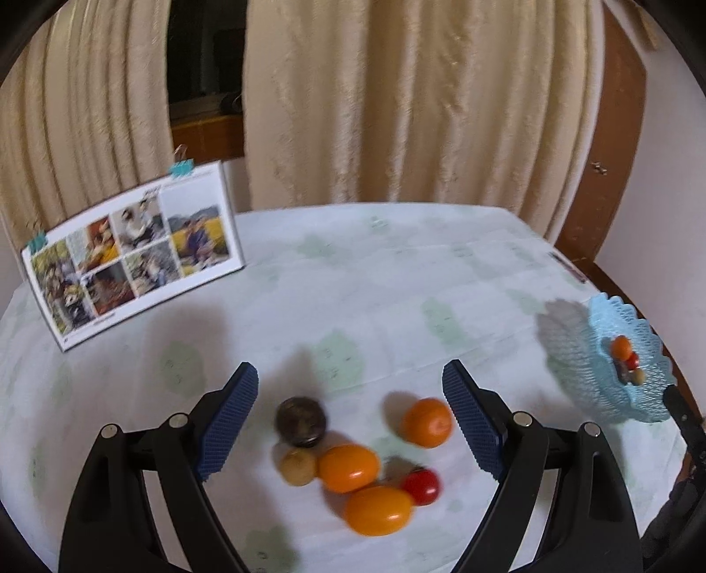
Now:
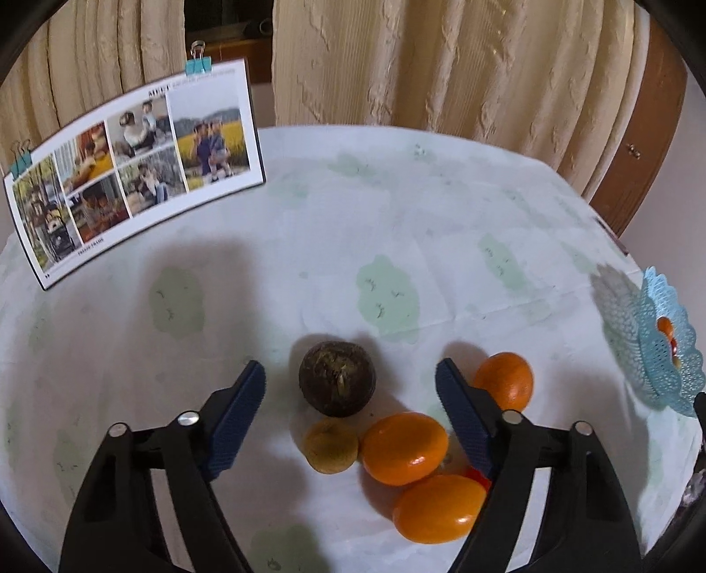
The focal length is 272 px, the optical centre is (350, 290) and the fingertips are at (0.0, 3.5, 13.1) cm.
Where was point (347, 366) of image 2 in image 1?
[308, 412]
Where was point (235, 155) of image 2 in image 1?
[218, 246]
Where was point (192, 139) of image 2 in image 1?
[183, 234]
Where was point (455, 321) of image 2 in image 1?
[394, 376]
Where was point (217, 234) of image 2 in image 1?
[208, 313]
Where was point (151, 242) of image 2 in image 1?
[156, 319]
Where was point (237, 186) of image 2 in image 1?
[221, 272]
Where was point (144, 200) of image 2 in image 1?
[147, 284]
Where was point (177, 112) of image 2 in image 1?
[169, 210]
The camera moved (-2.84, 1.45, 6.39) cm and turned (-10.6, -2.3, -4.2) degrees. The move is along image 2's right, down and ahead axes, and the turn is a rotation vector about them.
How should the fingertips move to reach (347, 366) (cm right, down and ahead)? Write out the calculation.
Same point in image 1: (308, 412)
Lens distortion: too large to triangulate
Depth ≈ 13.1 cm
Right of the camera = (x - centre x) * depth / focal length = (347 - 350) * 13.1 / 272 = -0.1 cm
Down from the camera = (y - centre y) * depth / focal length = (366 - 290) * 13.1 / 272 = 3.7 cm
Offset = (right, down, depth) - fingertips = (-0.1, 3.7, 13.1) - (0.0, 3.5, 13.1) = (-0.1, 0.2, 0.0) cm
If I closed now, would that point be between the fingertips? yes
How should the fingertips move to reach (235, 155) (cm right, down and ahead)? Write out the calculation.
Same point in image 1: (218, 246)
Lens distortion: too large to triangulate
Depth ≈ 23.1 cm
Right of the camera ≈ -11.5 cm
Down from the camera ≈ -13.6 cm
Offset = (right, down, depth) - fingertips = (-11.5, -13.6, 23.1) - (0.0, 3.5, 13.1) = (-11.5, -17.1, 10.0) cm
If I closed now, would that point be between the fingertips? no
